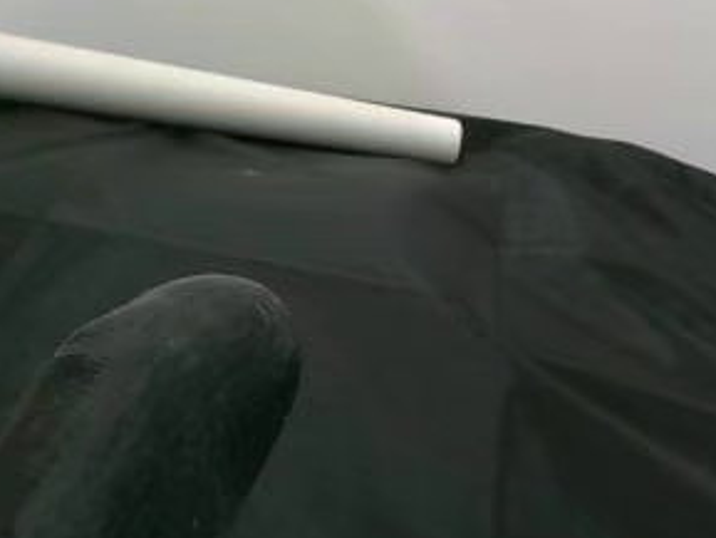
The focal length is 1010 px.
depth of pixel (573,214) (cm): 46.3
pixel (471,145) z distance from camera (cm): 55.9
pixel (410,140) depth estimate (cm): 52.0
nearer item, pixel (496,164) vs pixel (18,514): pixel (18,514)
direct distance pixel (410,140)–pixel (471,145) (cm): 5.4
